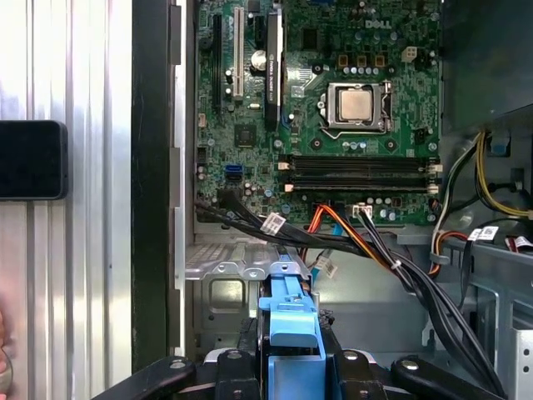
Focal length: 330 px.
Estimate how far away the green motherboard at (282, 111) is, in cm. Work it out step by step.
Physical span ~ 24.3 cm
Edges: (197, 111), (438, 113)
Apparent span = sqrt((438 - 197)**2 + (113 - 111)**2) = 241 px
Distance = focal length * physical span / apparent span = 330 * 24.3 / 241 = 33.3 cm
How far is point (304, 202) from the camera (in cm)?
32.8
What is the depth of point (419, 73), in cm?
33.1
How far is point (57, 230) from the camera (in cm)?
33.9
